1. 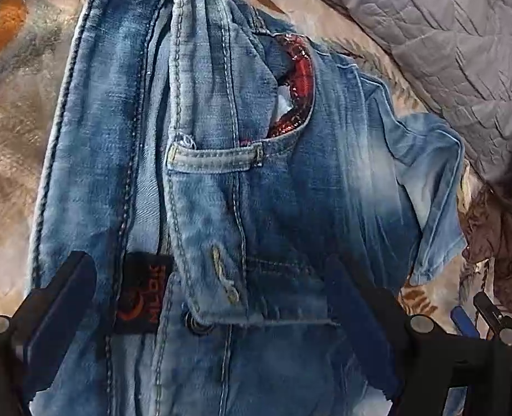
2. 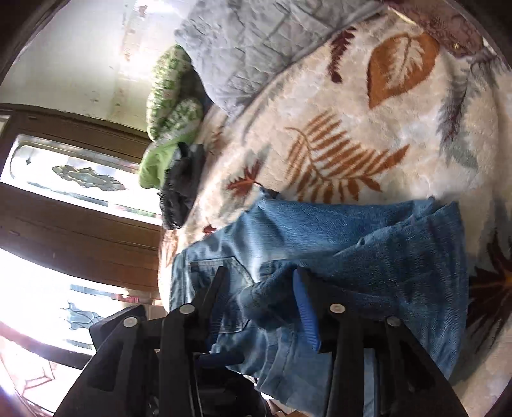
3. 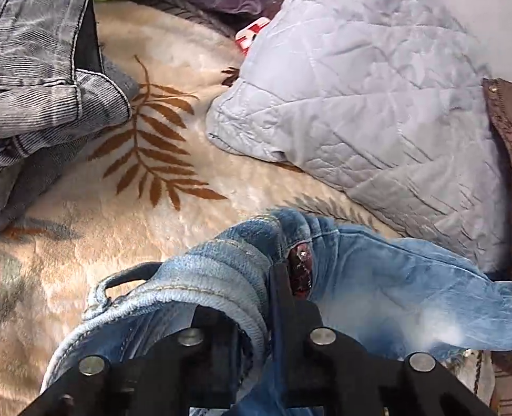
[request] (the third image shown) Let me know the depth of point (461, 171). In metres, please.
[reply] Roughly 0.399 m.
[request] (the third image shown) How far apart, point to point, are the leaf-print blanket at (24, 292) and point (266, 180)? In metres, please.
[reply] approx 0.266 m
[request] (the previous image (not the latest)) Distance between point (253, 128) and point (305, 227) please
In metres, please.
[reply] Straight line: 0.279 m.
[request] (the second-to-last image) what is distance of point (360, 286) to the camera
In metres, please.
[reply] About 0.109 m from the camera.
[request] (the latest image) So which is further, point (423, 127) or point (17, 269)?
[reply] The more distant is point (423, 127).
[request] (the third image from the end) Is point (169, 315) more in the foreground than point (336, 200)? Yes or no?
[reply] yes
